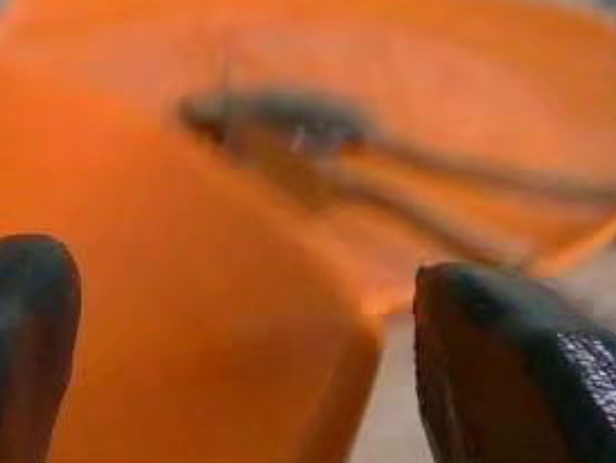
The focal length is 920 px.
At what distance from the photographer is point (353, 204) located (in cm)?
25.1

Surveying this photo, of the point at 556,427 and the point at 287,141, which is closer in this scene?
the point at 556,427

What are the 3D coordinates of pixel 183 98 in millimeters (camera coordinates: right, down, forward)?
(-40, -43, 290)

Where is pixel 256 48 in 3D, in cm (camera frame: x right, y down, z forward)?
(-1.9, -6.7, 33.4)

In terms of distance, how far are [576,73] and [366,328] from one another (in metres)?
0.231

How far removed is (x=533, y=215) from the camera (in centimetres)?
25.5

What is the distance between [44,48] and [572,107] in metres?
0.179

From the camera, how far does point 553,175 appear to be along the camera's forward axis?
0.274 m

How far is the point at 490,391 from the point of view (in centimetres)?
8.4

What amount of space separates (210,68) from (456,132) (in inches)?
3.38

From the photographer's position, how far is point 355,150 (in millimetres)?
280

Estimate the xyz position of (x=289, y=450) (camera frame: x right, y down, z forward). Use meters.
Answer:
(-0.002, 0.026, 0.109)

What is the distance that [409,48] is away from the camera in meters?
0.346

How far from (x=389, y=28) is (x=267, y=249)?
0.231 meters

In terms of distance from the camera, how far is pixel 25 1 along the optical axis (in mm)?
338

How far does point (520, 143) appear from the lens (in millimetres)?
291

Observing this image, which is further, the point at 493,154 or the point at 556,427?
the point at 493,154

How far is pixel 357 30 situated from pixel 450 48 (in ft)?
0.117

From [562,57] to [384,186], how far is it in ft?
0.377

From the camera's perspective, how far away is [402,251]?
0.235m
